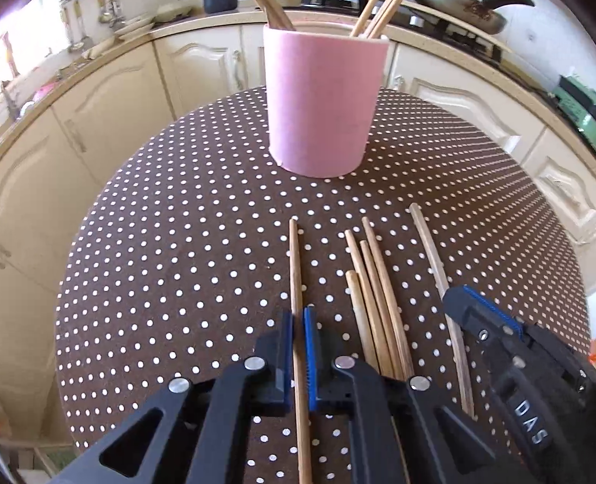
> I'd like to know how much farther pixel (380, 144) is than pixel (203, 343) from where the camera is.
About 10.0 cm
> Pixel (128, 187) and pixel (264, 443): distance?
About 24.0 cm
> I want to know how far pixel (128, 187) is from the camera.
About 19.1 cm
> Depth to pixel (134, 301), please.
About 13.7 cm
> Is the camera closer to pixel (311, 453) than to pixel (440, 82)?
Yes
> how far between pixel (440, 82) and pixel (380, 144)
About 36.0 cm
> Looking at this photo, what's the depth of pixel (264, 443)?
About 9.8 cm
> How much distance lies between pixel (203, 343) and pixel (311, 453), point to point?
About 9.0 cm
